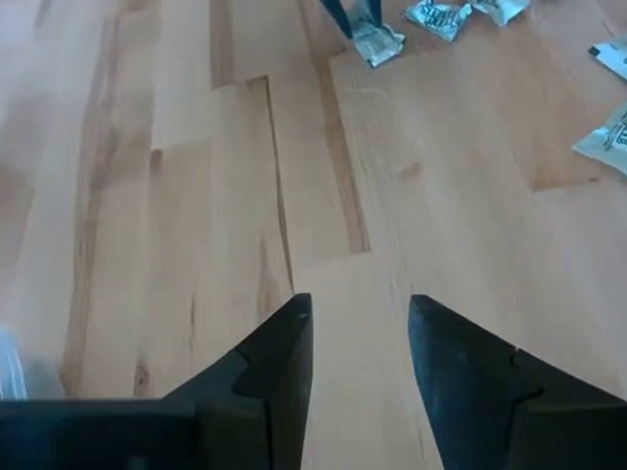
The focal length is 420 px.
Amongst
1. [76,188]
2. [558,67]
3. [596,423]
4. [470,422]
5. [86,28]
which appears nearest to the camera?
[596,423]

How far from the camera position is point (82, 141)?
0.311 meters

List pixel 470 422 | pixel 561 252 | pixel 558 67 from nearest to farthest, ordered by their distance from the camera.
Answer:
pixel 470 422 < pixel 561 252 < pixel 558 67

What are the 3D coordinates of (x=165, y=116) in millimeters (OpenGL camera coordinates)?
(-105, 84, -304)

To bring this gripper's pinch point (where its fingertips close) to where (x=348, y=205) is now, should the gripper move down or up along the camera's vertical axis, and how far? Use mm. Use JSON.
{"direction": "up", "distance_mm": 36}

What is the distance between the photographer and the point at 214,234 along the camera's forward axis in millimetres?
247

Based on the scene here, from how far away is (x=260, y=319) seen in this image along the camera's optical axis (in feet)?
0.708

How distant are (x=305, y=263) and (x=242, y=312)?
41 millimetres

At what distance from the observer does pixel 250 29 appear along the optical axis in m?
0.331

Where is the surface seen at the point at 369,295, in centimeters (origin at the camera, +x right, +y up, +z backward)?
(2.7, -3.0, -20.9)

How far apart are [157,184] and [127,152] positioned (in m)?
0.043

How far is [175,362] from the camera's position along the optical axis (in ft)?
0.704

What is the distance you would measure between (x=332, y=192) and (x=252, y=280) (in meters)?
0.067

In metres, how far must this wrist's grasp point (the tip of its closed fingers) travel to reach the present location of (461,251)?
0.117

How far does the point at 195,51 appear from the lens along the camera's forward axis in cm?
33.3

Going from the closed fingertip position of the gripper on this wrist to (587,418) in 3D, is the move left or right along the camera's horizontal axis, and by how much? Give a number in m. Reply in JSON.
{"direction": "right", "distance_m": 0.017}

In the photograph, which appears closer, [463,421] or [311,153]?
[463,421]

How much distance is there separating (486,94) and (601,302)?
135 mm

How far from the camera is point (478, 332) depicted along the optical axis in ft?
0.268

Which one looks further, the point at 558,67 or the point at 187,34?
the point at 187,34

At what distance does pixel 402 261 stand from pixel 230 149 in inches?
5.32

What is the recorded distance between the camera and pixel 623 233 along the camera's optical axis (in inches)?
7.66

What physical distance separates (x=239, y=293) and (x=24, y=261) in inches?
5.91

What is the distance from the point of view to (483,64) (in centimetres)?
26.3

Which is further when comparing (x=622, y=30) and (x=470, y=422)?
(x=622, y=30)

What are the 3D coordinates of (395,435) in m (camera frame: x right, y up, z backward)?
(0.035, -0.085, -0.177)

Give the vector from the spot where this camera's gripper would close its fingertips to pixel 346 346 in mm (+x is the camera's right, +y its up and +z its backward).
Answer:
(3, -33, -90)
